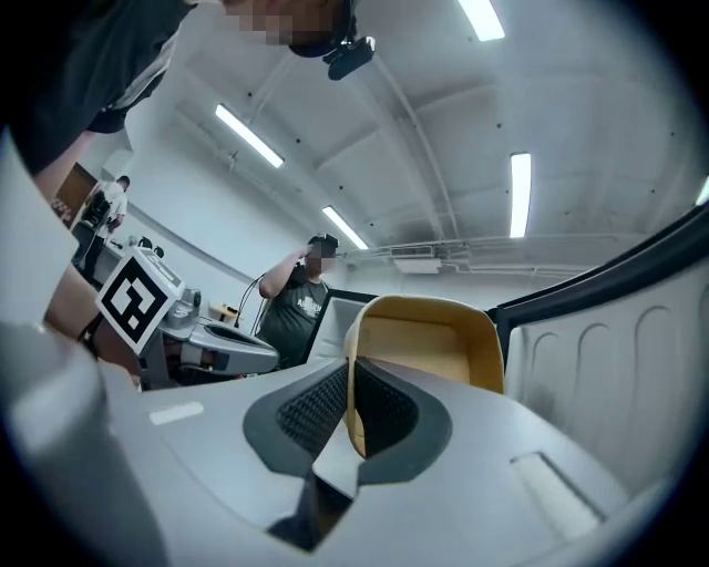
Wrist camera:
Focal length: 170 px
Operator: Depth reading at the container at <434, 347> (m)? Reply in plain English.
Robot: Around 0.15 m.
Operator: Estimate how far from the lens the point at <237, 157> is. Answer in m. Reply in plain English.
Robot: Estimated at 2.31 m.
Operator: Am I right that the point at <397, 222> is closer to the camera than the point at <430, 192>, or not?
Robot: no
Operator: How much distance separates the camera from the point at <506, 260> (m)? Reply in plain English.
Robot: 2.30 m from the camera.
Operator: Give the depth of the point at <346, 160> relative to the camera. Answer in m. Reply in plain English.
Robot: I'd estimate 2.33 m.
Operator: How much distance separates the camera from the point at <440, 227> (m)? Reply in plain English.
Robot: Approximately 2.69 m.
